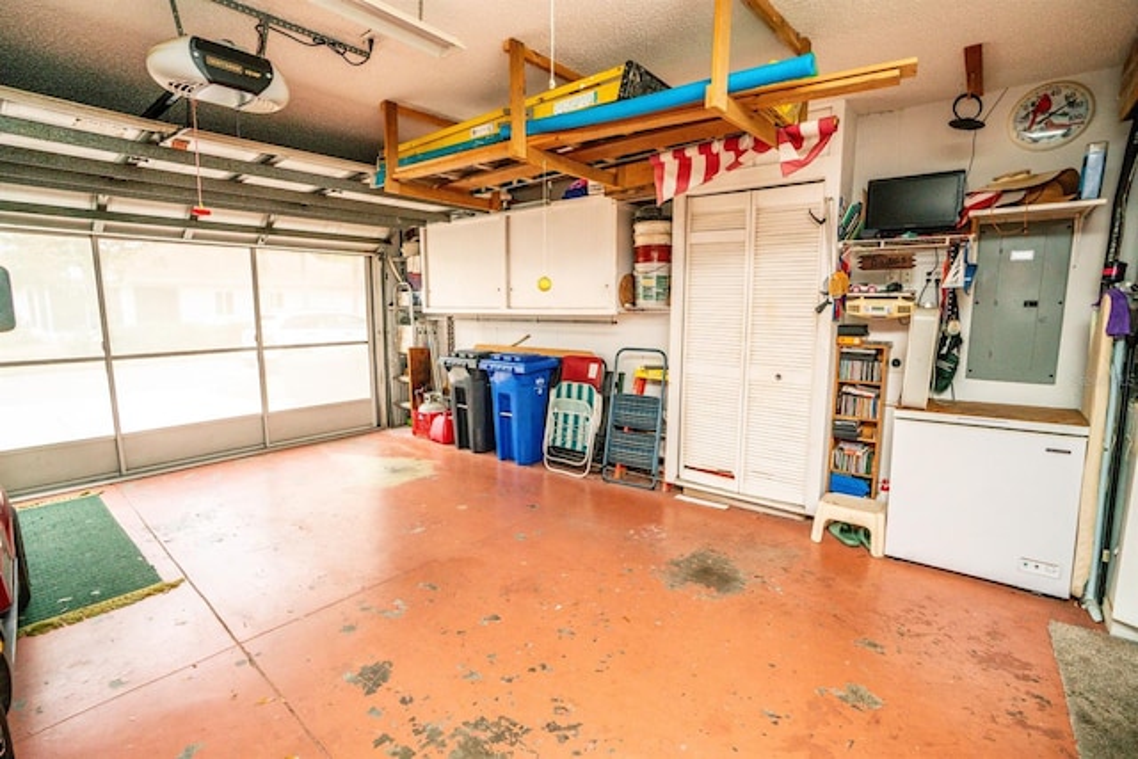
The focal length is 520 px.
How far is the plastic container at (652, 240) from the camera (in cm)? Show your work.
Opposite edges: (633, 240), (671, 239)
Actual size ≈ 30.9 cm
Size in the image = √((671 - 633)² + (240 - 239)²) = 38 px
Depth = focal length × actual size / size in the image = 520 × 30.9 / 38 = 422.8 cm
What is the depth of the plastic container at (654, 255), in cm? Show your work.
Opposite edges: (633, 254), (671, 253)
Actual size ≈ 31.2 cm
Size in the image = √((671 - 633)² + (254 - 253)²) = 38 px
Depth = focal length × actual size / size in the image = 520 × 31.2 / 38 = 426.9 cm
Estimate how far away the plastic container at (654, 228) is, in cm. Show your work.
Opposite edges: (633, 228), (672, 227)
Actual size ≈ 31.4 cm
Size in the image = √((672 - 633)² + (228 - 227)²) = 39 px
Depth = focal length × actual size / size in the image = 520 × 31.4 / 39 = 418.7 cm
